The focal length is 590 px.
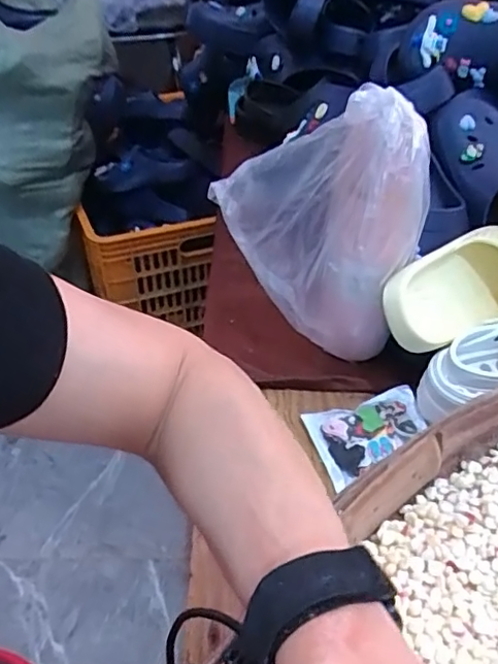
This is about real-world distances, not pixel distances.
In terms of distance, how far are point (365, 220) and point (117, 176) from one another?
3.666ft

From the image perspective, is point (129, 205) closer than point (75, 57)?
No

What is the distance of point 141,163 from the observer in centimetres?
145.7

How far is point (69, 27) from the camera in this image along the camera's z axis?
1.174 metres

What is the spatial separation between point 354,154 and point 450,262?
159 mm

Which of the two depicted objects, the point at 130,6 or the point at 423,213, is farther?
the point at 130,6

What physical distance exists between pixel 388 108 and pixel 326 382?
261mm

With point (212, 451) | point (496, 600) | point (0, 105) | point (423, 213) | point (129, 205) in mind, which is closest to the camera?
point (212, 451)

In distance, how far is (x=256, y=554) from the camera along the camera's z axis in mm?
224

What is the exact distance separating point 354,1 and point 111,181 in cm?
70.9

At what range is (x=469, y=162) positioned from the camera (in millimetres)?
678

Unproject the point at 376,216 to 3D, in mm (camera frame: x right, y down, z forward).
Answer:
(104, -94, 481)

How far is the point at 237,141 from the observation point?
1.097 metres

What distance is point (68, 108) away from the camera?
3.660 ft

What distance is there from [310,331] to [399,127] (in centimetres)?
21.4

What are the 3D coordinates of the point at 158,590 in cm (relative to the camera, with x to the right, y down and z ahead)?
(-16.7, 47.7, 107.2)

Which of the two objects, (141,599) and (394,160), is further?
(141,599)

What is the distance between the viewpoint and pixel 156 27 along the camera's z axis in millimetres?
1938

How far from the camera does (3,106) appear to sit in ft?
3.483

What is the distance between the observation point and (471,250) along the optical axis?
1.954 feet

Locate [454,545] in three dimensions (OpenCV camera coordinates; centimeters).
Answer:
(14.9, 15.6, 41.0)

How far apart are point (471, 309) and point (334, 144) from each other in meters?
0.238

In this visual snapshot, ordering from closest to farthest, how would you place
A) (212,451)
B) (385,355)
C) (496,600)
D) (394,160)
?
(212,451) → (496,600) → (394,160) → (385,355)
